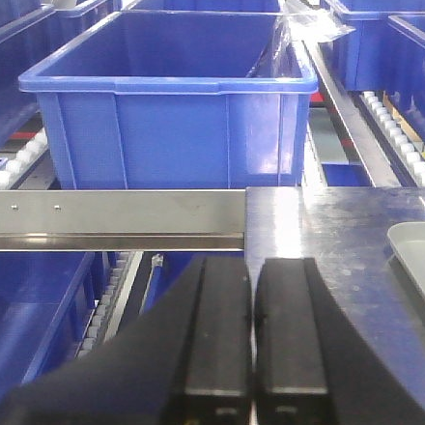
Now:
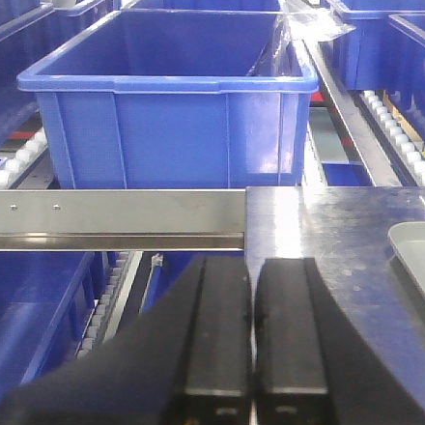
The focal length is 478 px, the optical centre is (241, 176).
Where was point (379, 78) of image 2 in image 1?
[378, 79]
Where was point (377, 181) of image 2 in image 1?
[376, 181]
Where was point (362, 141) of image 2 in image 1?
[362, 142]
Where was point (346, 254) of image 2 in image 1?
[345, 254]
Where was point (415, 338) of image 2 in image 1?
[414, 337]
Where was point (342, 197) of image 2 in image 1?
[341, 197]
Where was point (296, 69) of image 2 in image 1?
[295, 70]
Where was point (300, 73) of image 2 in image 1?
[300, 74]
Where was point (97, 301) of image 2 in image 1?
[97, 302]
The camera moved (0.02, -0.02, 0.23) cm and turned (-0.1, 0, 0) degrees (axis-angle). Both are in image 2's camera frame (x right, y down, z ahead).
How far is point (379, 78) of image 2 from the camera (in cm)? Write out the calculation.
In image 1: (378, 79)
Lens distortion: small
Without the rotation = (378, 79) rotated by (0.1, 0, 0) degrees = (378, 78)
Disparity in x = 378 - 379 = -1 px, too small to triangulate
Depth by eye ≈ 103.4 cm
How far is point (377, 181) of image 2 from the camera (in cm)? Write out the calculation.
In image 1: (376, 181)
Lens distortion: small
Without the rotation = (376, 181) rotated by (0.1, 0, 0) degrees = (376, 180)
Disparity in x = 376 - 377 = -1 px, too small to triangulate
Depth by eye ≈ 63.0 cm
